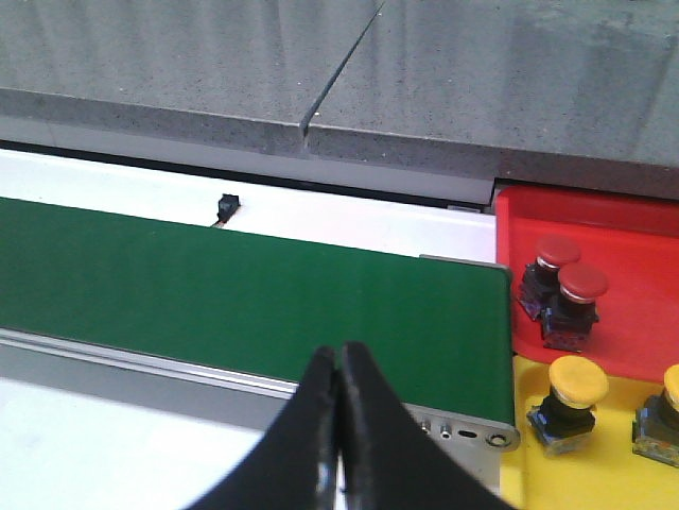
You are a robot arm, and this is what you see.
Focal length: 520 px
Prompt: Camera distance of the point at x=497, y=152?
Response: 560 millimetres

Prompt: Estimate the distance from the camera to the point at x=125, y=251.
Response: 469 millimetres

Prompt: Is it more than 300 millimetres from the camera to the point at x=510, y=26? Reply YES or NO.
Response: YES

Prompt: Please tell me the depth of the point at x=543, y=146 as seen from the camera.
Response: 556 millimetres

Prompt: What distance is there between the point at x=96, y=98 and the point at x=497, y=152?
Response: 484 millimetres

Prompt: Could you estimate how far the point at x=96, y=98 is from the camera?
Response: 650 millimetres

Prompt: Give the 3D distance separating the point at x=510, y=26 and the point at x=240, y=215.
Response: 566 millimetres

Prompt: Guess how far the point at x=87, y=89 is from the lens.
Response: 666 millimetres

